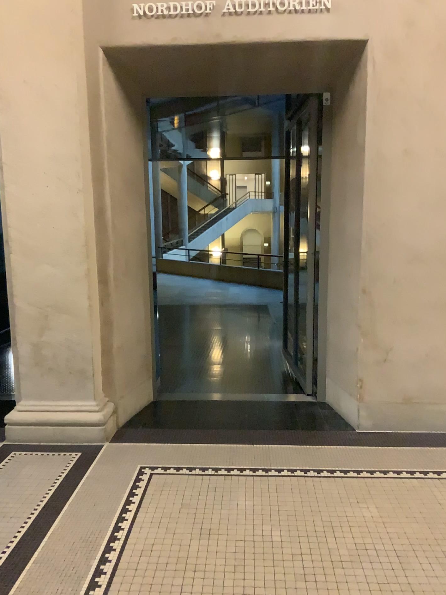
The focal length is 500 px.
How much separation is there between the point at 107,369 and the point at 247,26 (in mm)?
2584

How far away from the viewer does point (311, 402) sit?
4.34 metres

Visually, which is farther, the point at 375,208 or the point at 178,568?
the point at 375,208

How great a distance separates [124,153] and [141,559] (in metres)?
2.71

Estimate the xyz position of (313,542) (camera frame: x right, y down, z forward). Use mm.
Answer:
(436, 1174, 2432)

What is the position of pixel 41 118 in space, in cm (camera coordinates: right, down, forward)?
(-121, -119, 333)

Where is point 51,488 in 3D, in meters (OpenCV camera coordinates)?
(-1.00, 1.11, 2.93)

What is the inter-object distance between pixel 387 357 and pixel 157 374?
229 centimetres

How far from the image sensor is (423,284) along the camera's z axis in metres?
3.53

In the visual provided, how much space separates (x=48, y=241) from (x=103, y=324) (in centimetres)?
70

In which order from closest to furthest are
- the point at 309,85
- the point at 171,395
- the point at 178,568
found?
the point at 178,568, the point at 309,85, the point at 171,395

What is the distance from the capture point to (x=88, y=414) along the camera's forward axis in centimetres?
358

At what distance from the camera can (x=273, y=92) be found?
4.01m

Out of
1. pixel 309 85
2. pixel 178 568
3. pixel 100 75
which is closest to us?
pixel 178 568

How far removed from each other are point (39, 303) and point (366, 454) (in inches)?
96.2

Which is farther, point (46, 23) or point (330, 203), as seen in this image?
point (330, 203)

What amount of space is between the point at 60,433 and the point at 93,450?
32 centimetres

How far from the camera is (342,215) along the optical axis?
12.7 feet

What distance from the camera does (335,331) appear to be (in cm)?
409

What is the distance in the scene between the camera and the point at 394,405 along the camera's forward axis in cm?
369

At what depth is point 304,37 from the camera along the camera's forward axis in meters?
3.32

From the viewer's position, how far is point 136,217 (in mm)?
3877

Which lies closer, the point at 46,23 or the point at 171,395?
the point at 46,23
